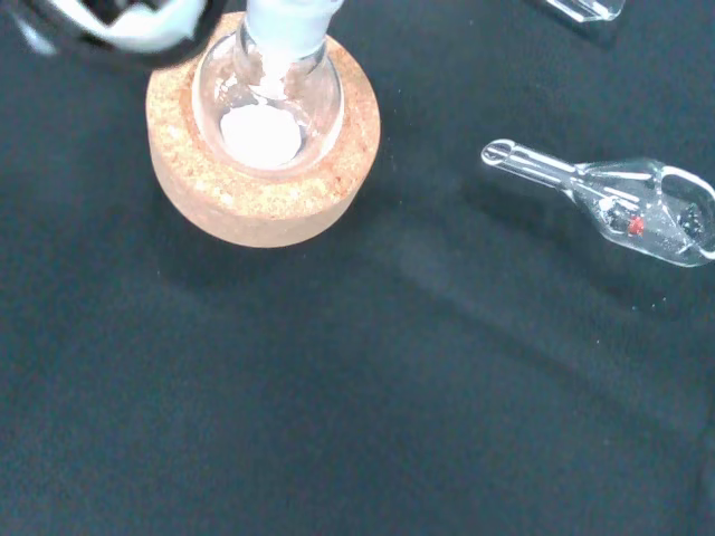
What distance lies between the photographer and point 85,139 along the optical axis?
9.50 inches

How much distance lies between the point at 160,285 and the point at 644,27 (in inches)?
10.01

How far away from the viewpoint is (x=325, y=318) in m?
0.243

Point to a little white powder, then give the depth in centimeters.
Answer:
[265,130], 22.4 centimeters

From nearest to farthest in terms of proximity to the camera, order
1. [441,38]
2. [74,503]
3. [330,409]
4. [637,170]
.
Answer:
[74,503], [330,409], [637,170], [441,38]

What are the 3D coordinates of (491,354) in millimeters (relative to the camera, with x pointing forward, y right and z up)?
(255, 49, -32)

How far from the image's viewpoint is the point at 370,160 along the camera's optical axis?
236mm

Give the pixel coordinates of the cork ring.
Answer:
(190,185)

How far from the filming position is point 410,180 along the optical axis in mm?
270

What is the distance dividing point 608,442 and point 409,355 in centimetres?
8.2

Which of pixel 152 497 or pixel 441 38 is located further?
pixel 441 38

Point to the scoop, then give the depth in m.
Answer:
(616,202), 0.271 m

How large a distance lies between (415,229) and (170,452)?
119 millimetres

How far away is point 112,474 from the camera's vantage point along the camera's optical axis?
211mm

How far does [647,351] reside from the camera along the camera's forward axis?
273 millimetres

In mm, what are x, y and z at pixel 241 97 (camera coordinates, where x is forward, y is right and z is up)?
(218, -38, 55)

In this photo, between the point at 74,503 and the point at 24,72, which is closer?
the point at 74,503

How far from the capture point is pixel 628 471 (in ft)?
0.836

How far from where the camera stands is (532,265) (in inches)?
10.70

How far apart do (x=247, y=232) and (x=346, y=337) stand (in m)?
0.051
